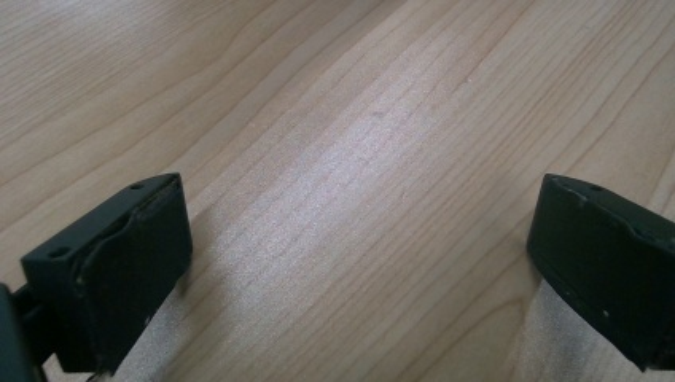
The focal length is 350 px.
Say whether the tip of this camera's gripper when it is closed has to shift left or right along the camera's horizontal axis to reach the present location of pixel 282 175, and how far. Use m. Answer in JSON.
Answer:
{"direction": "left", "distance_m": 0.027}

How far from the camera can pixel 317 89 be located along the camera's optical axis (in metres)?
0.119

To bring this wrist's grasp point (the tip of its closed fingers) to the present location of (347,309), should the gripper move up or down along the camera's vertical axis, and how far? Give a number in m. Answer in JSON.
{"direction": "down", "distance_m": 0.029}

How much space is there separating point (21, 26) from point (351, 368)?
0.538 feet

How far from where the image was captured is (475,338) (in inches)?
3.52

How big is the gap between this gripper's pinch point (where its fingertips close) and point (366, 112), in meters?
0.029

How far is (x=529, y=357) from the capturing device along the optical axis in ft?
0.288

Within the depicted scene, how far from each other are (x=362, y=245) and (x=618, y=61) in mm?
119

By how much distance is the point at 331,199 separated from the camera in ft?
0.339

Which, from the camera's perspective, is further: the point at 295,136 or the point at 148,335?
the point at 295,136

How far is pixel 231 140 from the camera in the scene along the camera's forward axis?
11.0 centimetres

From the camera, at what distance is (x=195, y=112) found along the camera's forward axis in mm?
114

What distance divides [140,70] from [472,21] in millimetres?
124

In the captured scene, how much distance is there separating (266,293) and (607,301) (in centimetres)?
7.7

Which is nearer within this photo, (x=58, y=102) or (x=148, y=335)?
(x=148, y=335)

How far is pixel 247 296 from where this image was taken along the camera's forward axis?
92 mm

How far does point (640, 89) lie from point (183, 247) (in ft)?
0.521

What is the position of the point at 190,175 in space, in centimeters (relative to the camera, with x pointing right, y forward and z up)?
(-4.5, 10.5, 0.5)

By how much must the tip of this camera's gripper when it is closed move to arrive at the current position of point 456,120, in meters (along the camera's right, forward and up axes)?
(0.030, 0.003, 0.026)

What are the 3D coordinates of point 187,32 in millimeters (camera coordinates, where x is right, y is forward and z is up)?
(-56, 127, 59)

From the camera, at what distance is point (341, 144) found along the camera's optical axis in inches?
4.35

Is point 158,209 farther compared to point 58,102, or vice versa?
point 58,102

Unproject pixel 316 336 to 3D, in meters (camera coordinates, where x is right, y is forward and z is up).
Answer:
(-0.006, 0.089, -0.037)

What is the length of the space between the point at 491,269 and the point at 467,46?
82 mm

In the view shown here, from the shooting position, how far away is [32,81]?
11.7 cm

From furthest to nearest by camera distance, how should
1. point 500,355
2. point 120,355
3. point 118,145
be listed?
point 118,145 → point 500,355 → point 120,355

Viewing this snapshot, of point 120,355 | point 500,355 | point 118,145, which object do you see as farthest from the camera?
point 118,145
